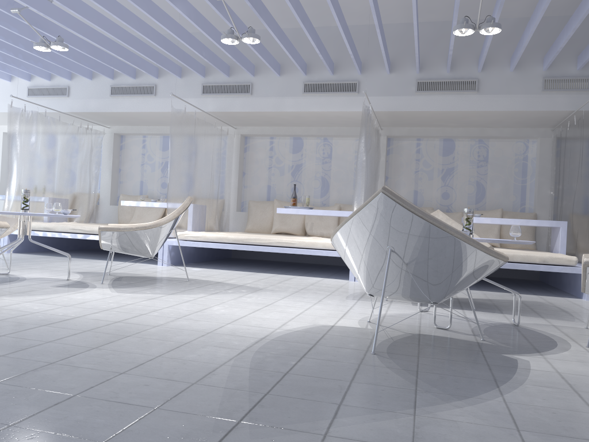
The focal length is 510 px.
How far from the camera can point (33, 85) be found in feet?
24.7

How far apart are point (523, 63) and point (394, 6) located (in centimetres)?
162

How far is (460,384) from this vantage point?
1.89 metres

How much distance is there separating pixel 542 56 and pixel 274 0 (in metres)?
3.11

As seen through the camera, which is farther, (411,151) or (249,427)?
(411,151)

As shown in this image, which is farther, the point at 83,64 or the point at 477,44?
the point at 83,64

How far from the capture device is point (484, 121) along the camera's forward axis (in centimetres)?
653

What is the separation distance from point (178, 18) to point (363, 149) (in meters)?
3.04

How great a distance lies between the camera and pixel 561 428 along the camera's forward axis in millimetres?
1508

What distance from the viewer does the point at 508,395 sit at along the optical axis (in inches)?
70.7

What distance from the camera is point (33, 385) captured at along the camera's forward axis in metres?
1.63

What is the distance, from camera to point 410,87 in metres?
6.17

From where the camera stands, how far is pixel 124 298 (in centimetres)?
340

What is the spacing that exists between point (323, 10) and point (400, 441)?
5.53 meters

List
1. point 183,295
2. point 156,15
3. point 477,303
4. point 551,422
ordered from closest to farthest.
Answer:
point 551,422 < point 183,295 < point 477,303 < point 156,15

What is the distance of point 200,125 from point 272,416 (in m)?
5.55

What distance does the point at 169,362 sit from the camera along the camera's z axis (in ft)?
6.48

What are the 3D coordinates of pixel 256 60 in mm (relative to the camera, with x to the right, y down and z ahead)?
(-493, -2096, 6673)

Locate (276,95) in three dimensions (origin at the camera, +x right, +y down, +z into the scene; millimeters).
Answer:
(-234, -1625, 6596)

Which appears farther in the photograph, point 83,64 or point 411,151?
point 411,151

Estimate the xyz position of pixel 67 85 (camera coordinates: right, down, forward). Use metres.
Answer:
(-3.29, -1.96, 7.39)

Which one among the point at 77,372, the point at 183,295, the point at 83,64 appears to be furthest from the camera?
the point at 83,64

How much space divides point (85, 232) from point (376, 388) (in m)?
5.15
